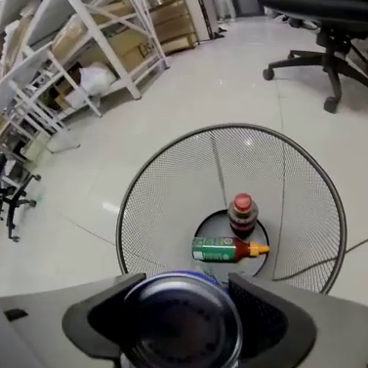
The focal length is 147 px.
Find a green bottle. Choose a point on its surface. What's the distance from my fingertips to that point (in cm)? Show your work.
Where the fingertips would meet: at (179, 268), depth ≈ 10.7 cm
Green bottle: at (220, 250), depth ≈ 32.3 cm
Ahead = object depth − fingertip depth = 32.3 − 10.7 = 21.6 cm
Right of the fingertips ≈ 8.2 cm
Down from the fingertips ≈ 6.5 cm
Total distance = √(ahead² + right² + down²) = √(21.6² + 8.2² + 6.5²) = 24.0 cm
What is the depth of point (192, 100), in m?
0.719
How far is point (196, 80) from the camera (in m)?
0.832
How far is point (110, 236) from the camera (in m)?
0.521
